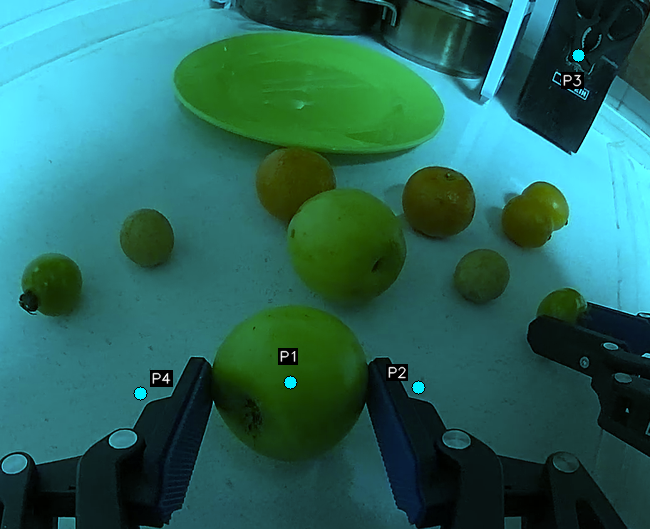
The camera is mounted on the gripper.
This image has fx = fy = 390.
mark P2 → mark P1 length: 82 mm
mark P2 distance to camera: 157 mm
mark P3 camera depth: 285 mm
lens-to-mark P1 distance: 96 mm
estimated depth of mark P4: 133 mm
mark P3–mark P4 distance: 448 mm
